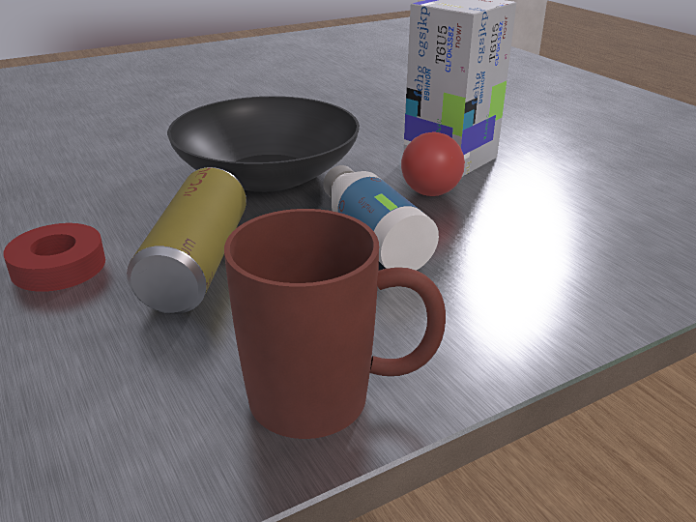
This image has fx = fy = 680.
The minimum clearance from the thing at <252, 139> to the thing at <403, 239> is 1 cm.
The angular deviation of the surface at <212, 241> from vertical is 28°.
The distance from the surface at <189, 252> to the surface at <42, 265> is 12 cm.
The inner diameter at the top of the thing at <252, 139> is 17 cm.
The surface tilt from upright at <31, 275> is 0°.
